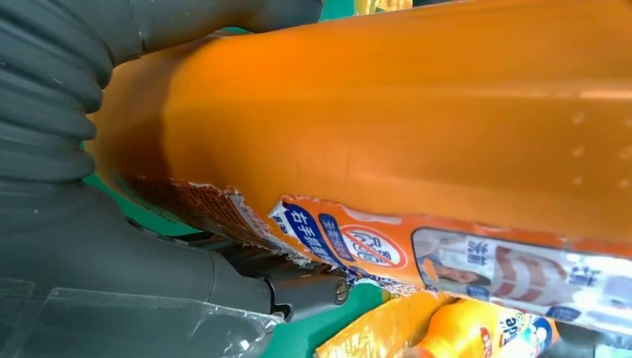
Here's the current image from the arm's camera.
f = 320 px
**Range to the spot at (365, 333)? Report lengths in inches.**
roughly 14.4 inches

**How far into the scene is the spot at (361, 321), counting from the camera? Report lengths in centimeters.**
roughly 35.7 centimeters

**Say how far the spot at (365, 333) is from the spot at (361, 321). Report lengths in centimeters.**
roughly 2.1 centimeters

